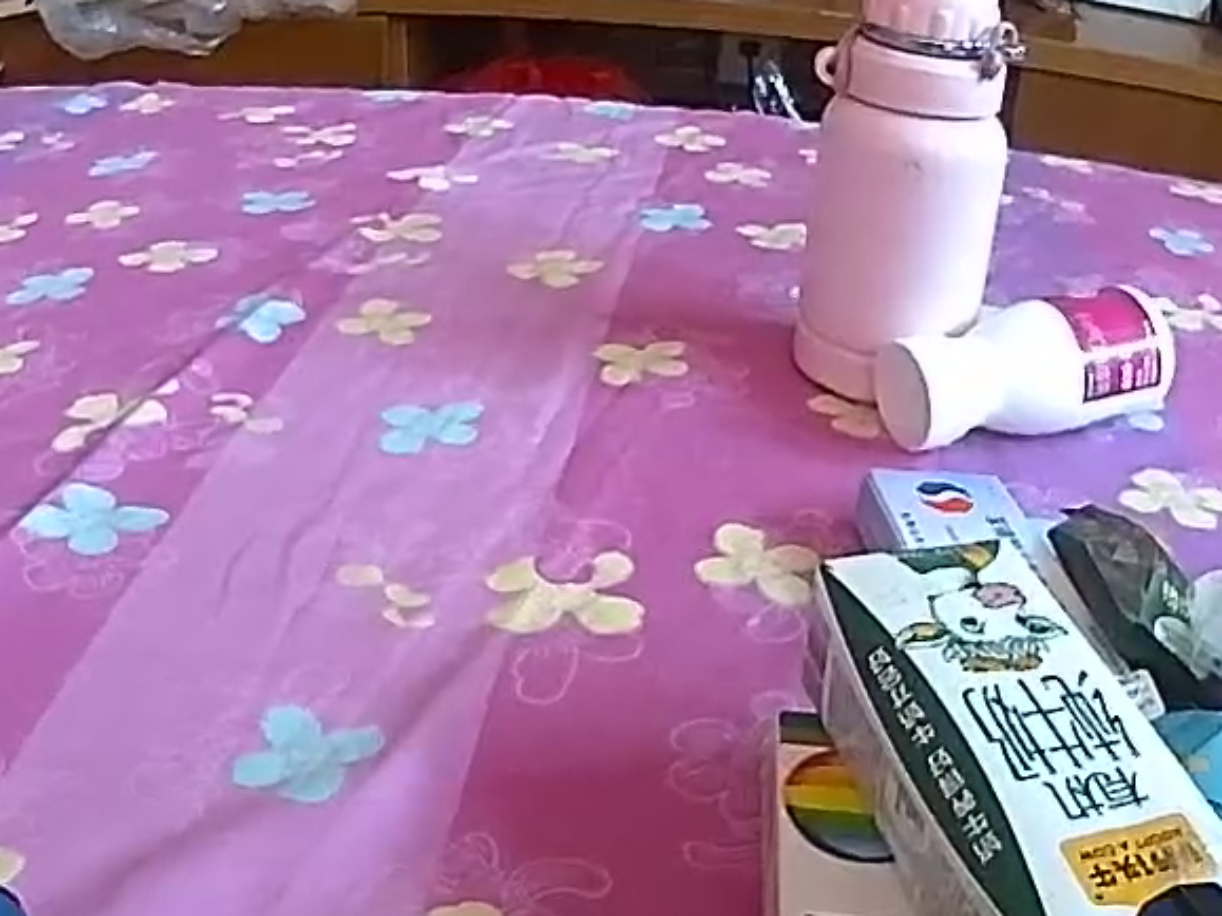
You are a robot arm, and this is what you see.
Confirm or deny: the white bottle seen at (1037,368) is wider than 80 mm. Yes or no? No.
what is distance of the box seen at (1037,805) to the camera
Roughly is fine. 21 cm.
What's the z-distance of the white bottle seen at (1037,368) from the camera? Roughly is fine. 43 cm.
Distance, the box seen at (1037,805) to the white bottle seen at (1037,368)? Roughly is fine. 25 cm.
